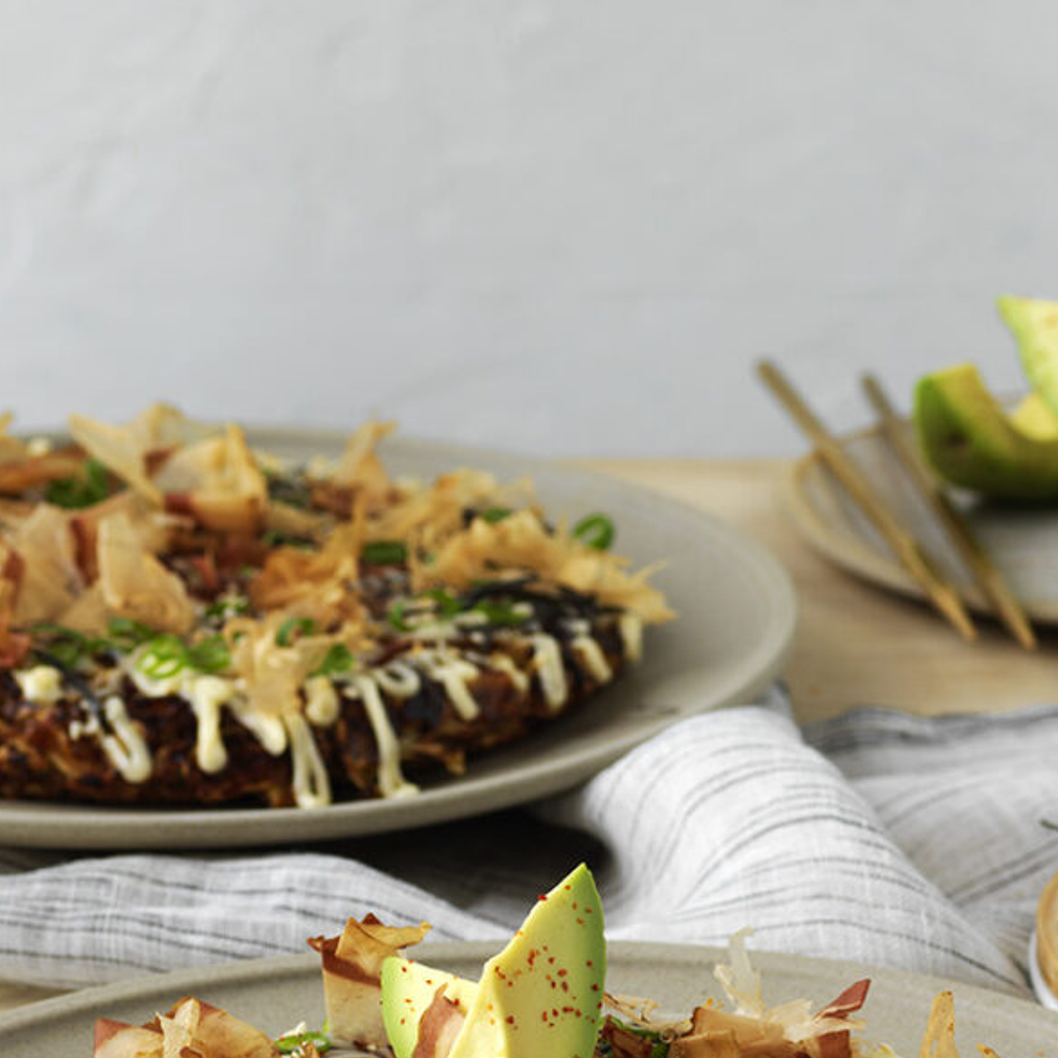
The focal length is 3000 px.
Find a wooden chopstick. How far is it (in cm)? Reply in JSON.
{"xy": [869, 502], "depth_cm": 78.5}
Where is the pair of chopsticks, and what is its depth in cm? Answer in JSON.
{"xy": [889, 517], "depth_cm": 77.6}
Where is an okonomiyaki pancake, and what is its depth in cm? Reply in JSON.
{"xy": [156, 612], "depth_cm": 63.1}
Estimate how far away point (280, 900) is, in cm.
57.3
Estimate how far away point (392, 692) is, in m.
0.62
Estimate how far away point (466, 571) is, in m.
0.66
